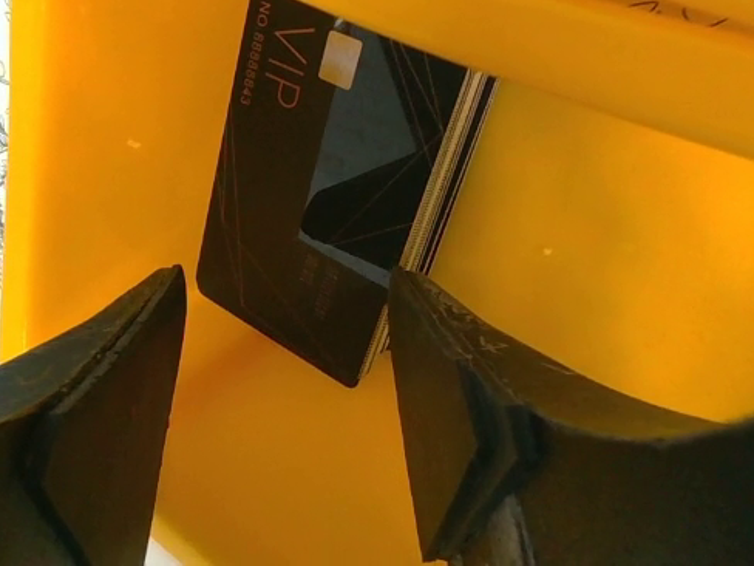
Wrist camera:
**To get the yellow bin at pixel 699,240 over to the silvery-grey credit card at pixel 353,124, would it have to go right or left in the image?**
Left

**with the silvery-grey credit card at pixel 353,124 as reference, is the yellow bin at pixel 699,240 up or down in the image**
Down

